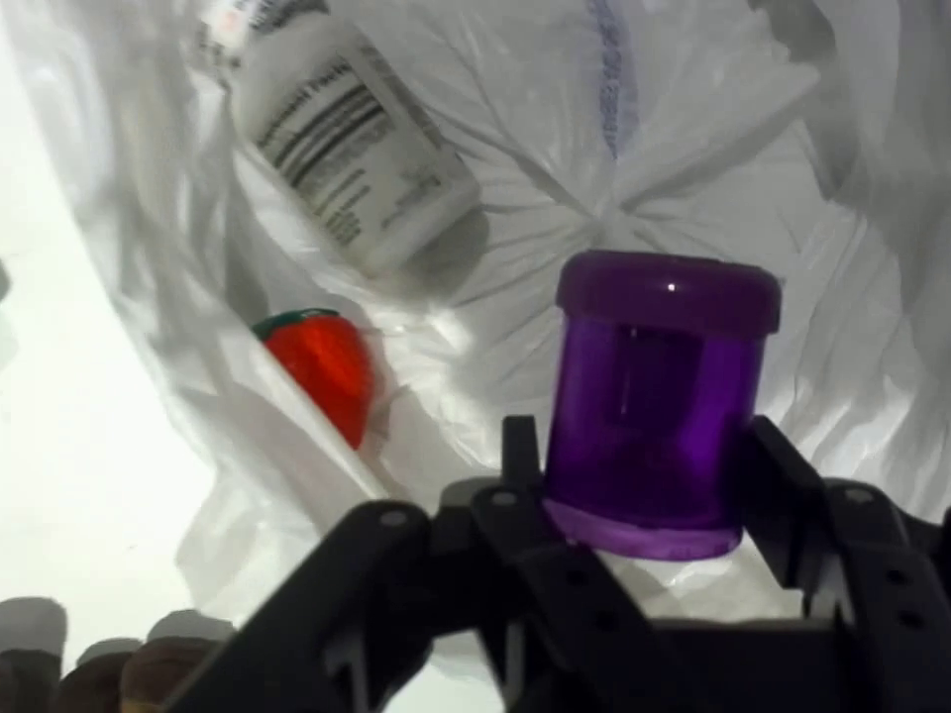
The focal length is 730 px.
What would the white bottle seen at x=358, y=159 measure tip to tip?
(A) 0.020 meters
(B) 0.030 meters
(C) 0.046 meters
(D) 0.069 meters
D

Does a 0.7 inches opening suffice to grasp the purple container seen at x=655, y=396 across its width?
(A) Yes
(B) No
B

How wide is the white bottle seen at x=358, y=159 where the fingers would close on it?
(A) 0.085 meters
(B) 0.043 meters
B

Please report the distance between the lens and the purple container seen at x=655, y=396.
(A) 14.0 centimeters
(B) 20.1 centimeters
A

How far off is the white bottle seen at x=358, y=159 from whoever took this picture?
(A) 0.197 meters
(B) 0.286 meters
A

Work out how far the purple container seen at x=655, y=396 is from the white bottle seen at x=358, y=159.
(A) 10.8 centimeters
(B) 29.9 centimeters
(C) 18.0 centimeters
A

